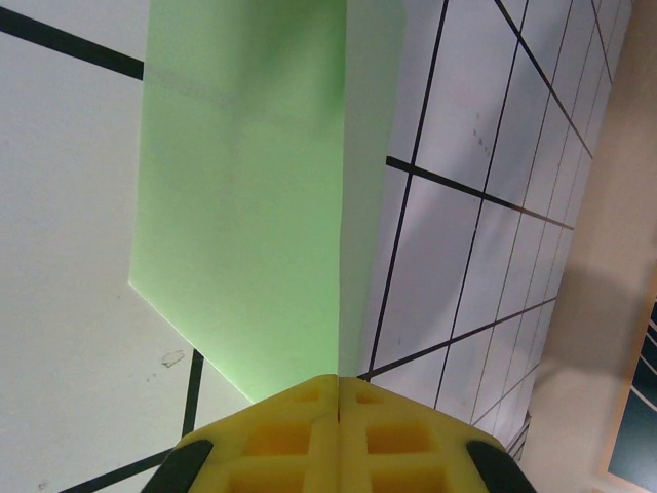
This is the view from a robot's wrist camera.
(1) Is pixel (x=277, y=356) nearer the camera than pixel (x=60, y=140), or is it the reverse?
Solution: pixel (x=60, y=140)
(2) What's the distance to pixel (x=334, y=362) from the camera position in mm?
Solution: around 169 millimeters
(3) Checking: how far is pixel (x=338, y=221) from pixel (x=60, y=140) in mm?
Solution: around 90 millimeters
(4) Pixel (x=382, y=306) nearer to the lens than pixel (x=338, y=221)?
Solution: nope
(5) At what distance from the camera does pixel (x=394, y=67) appear in mm?
Solution: around 158 millimeters
(6) Depth reading at pixel (x=482, y=190) in mm?
Solution: around 260 millimeters
